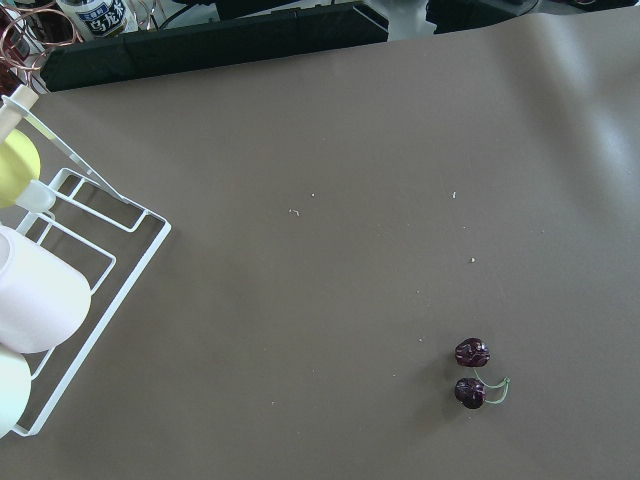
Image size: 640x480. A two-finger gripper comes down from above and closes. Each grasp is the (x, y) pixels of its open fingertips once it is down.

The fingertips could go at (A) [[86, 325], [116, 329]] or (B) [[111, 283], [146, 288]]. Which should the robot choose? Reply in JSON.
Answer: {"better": "A", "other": "blocked"}

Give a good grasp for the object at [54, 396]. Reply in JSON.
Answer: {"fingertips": [[92, 310], [124, 319]]}

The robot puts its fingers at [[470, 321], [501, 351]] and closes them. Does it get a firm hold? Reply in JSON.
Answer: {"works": false, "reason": "slips"}

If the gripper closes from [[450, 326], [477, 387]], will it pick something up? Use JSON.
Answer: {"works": false, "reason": "blocked"}

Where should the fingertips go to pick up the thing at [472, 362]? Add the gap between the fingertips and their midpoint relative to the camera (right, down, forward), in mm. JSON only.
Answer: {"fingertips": [[438, 366], [499, 347]], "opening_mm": 60, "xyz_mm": [136, 105, 428]}

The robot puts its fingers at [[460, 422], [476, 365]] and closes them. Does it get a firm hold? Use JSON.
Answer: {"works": false, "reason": "blocked"}

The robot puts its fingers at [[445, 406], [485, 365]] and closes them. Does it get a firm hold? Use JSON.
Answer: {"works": false, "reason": "blocked"}

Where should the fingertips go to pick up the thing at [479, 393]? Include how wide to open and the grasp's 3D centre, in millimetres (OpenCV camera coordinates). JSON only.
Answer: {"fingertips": [[429, 382], [501, 399]], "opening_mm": 66, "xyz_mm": [130, 133, 418]}

